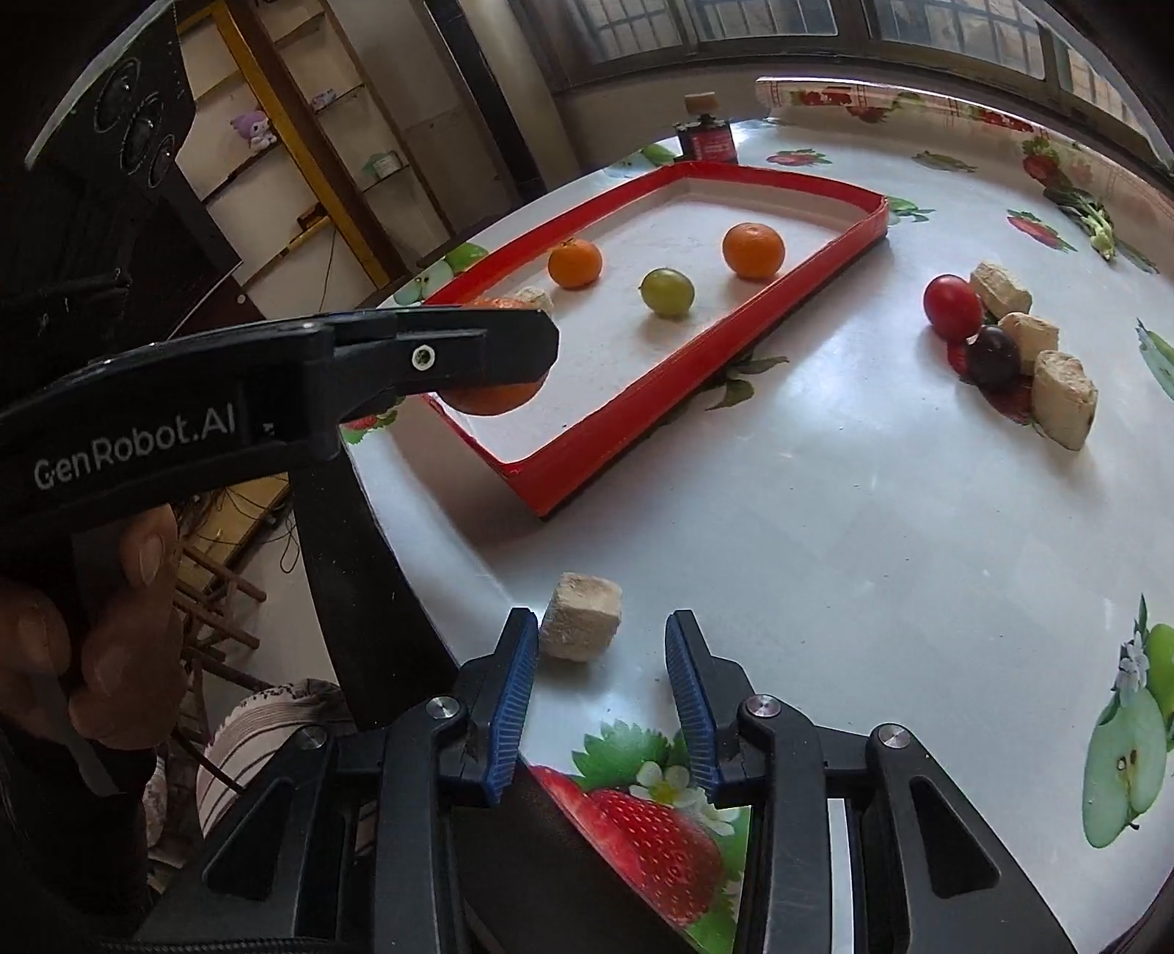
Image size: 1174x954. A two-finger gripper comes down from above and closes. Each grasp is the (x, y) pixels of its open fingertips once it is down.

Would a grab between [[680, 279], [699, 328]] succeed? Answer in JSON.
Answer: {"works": true}

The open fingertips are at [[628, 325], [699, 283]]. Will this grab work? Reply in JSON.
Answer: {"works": true}

